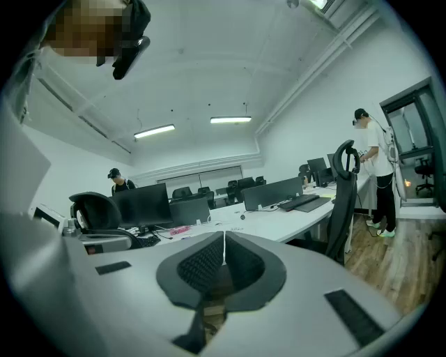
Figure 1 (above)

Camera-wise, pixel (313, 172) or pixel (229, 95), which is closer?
Pixel (313, 172).

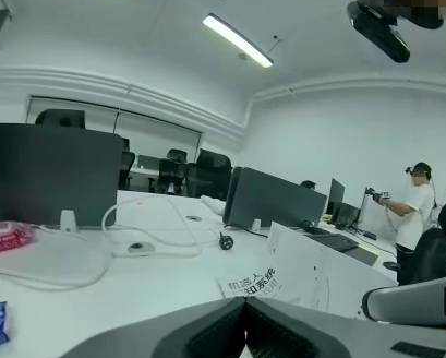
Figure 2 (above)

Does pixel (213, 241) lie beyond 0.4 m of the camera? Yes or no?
Yes.

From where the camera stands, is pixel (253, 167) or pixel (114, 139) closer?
Pixel (114, 139).

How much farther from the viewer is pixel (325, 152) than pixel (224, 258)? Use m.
1.94 m.

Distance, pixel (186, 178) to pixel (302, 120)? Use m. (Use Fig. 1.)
4.24 m.

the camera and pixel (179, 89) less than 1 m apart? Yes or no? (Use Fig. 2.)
No.

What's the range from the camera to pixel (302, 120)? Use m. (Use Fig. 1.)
2.08 m.

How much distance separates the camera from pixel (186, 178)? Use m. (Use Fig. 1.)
4.09 m.

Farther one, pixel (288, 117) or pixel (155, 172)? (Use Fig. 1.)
Pixel (155, 172).

